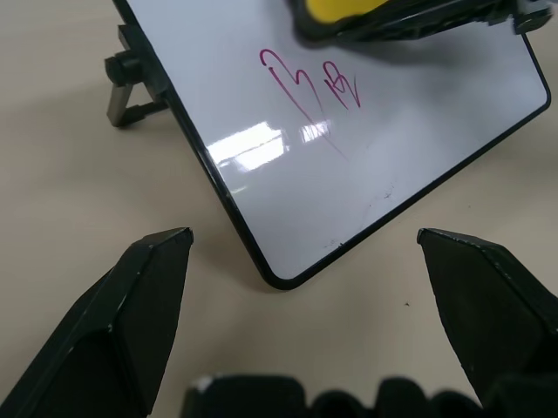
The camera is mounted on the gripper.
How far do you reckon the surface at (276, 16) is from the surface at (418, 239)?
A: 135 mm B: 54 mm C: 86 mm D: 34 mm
A
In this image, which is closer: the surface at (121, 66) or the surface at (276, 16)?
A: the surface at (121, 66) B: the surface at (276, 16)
A
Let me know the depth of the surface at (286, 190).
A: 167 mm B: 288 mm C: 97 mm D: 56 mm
A
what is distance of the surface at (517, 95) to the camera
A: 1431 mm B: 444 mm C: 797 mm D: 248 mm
D
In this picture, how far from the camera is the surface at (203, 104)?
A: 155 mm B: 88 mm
A
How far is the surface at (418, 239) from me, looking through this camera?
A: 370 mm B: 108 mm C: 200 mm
B
